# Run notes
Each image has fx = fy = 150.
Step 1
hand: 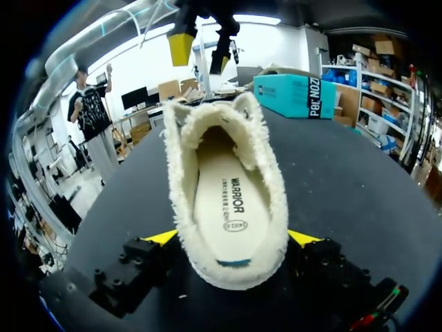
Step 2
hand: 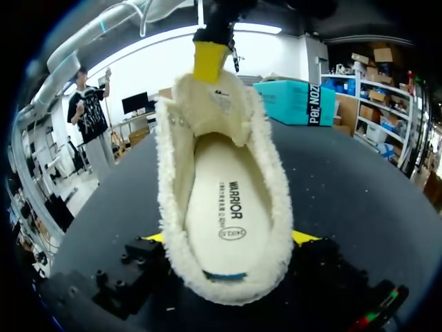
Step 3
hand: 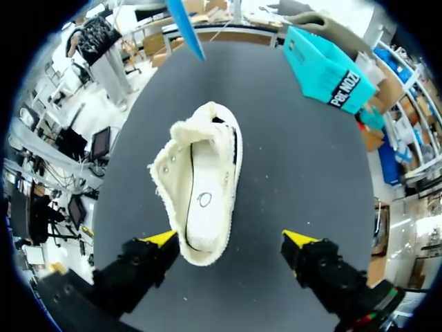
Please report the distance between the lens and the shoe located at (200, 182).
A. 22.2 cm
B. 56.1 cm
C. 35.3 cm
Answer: A
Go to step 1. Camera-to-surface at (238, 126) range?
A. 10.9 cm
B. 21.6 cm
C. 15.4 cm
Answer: A
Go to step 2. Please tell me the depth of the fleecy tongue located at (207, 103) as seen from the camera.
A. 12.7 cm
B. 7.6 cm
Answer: A
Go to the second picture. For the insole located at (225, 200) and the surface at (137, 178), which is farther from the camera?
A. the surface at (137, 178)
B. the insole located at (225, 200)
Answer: A
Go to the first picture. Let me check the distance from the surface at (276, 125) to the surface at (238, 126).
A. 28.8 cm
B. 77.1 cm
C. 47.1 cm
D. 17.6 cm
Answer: A
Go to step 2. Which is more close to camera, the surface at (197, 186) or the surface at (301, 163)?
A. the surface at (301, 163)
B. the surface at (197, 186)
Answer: B
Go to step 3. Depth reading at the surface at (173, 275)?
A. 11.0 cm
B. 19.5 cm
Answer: B
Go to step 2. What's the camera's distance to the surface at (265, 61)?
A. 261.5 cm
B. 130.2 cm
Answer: A
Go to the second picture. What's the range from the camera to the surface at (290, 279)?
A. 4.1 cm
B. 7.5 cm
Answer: B
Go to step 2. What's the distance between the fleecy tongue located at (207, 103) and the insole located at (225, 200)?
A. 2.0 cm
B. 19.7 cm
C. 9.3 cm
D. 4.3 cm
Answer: C
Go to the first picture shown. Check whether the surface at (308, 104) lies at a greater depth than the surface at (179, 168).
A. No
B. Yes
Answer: B
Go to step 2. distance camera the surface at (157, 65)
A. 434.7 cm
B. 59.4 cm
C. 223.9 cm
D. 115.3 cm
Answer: C
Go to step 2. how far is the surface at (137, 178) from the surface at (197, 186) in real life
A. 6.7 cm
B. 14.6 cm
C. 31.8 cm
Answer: B
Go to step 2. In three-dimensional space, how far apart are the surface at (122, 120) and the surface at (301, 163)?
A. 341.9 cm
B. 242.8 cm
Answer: A
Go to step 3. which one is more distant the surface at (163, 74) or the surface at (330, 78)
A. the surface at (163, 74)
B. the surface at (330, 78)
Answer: A
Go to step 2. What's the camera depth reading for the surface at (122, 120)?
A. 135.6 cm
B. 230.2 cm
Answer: B
